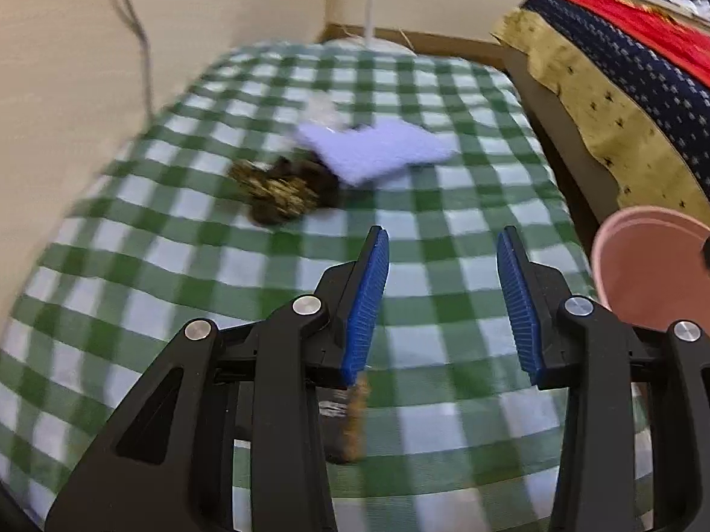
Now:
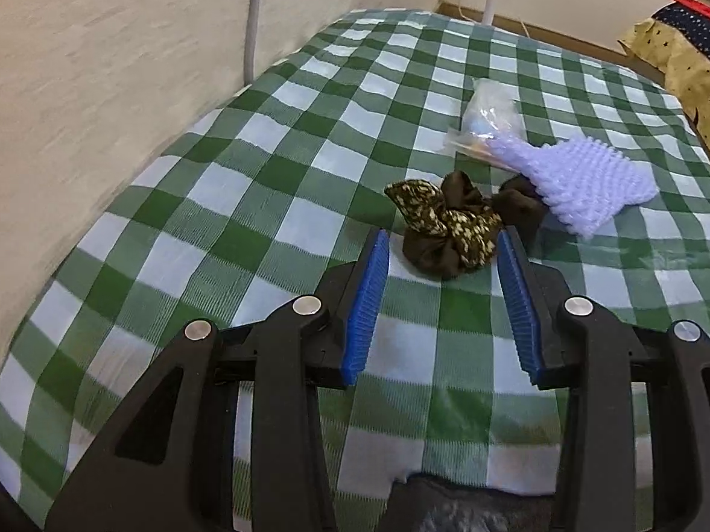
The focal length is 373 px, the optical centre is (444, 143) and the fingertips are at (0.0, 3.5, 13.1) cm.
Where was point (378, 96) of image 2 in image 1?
[240, 116]
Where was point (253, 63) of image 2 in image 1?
[154, 105]
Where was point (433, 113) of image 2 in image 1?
[280, 123]
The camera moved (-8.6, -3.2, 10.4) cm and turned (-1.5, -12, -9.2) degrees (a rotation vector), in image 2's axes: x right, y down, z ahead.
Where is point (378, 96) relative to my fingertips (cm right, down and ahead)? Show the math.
Match in image 1: (240, 116)
Lens distortion: too large to triangulate
Estimated depth ≈ 32.0 cm
Right of the camera ≈ -5.8 cm
Down from the camera ≈ -4.2 cm
From the fingertips = (right, down, depth) - fingertips = (-5.8, -4.2, 32.0) - (0.0, 3.5, 13.1) = (-5.8, -7.7, 18.9) cm
Between the fingers? no
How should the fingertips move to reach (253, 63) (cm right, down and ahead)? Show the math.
Match in image 1: (154, 105)
Lens distortion: too large to triangulate
Estimated depth ≈ 30.1 cm
Right of the camera ≈ -17.3 cm
Down from the camera ≈ -7.3 cm
From the fingertips = (right, down, depth) - fingertips = (-17.3, -7.3, 30.1) - (0.0, 3.5, 13.1) = (-17.3, -10.8, 17.0) cm
Between the fingers? no
